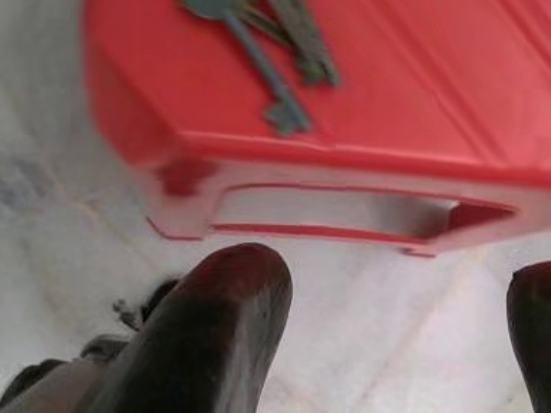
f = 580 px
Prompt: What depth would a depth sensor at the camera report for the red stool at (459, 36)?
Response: 8.4 inches

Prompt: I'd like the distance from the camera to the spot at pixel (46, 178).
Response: 24.1 inches

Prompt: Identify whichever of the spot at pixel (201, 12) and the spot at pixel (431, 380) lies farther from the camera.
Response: The spot at pixel (431, 380)

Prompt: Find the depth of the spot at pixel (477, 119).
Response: 8.4 inches

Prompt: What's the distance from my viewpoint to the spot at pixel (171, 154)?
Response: 8.4 inches

